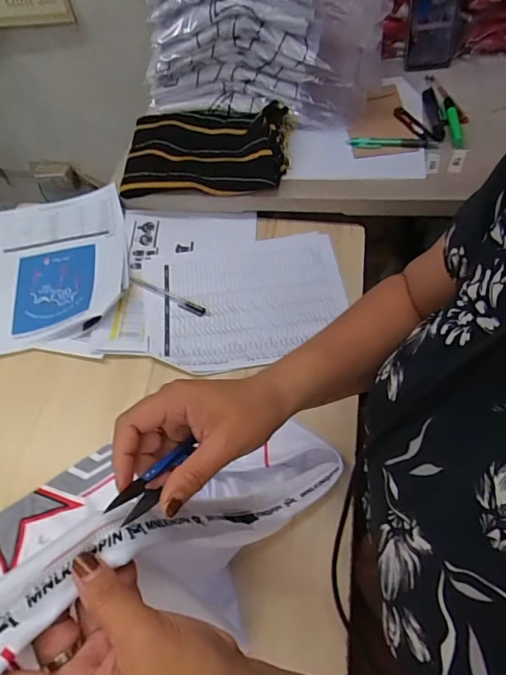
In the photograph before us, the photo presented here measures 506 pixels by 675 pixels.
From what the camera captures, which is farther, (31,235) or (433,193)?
(31,235)

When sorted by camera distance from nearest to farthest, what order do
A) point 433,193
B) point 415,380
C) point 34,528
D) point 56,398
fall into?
point 415,380, point 34,528, point 56,398, point 433,193

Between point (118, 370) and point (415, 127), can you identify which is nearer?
point (118, 370)

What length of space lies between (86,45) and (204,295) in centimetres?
97.5

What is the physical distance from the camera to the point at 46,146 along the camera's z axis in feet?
5.061

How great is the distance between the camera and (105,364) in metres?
0.603

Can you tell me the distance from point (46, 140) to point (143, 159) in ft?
3.371

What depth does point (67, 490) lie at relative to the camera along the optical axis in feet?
1.674

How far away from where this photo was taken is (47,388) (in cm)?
59.4

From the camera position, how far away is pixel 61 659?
0.225 m

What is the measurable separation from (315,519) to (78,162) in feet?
5.220

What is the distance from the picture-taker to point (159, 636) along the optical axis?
8.52 inches

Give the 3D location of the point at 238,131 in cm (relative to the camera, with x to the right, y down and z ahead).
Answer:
(-2.4, -34.2, 74.5)

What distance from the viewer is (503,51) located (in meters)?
0.834

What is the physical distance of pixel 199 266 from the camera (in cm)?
67.9

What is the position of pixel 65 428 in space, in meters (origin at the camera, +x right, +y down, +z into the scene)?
(-0.246, 0.119, 0.587)

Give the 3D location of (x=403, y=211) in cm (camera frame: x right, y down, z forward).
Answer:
(22.6, -19.0, 67.3)

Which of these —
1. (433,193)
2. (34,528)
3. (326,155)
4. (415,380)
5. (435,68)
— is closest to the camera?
(415,380)

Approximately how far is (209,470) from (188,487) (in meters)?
0.016

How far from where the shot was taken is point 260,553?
470 mm

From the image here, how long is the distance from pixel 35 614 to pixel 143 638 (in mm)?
58

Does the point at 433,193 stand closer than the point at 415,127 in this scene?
Yes

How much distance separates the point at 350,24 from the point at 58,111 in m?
1.103
